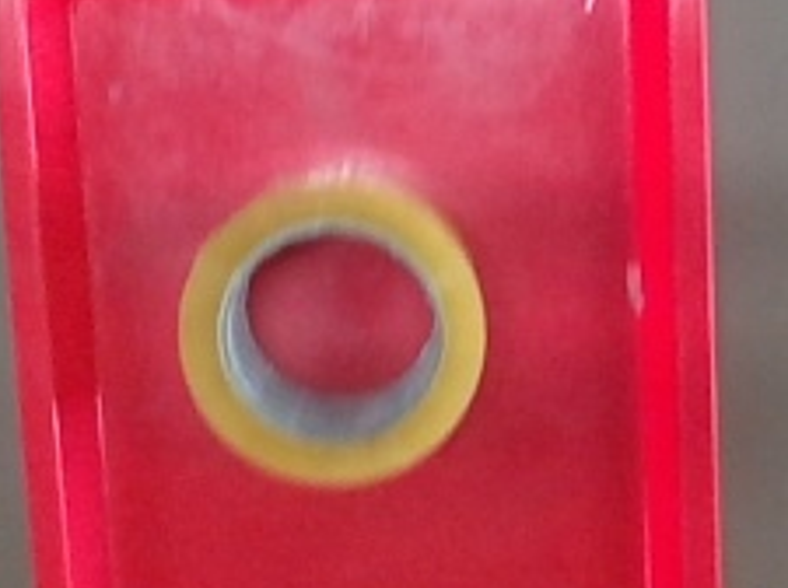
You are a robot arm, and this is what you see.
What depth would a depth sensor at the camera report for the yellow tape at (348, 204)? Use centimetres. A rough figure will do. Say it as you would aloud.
forty-nine centimetres
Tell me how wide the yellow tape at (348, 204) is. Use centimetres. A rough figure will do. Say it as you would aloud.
eleven centimetres
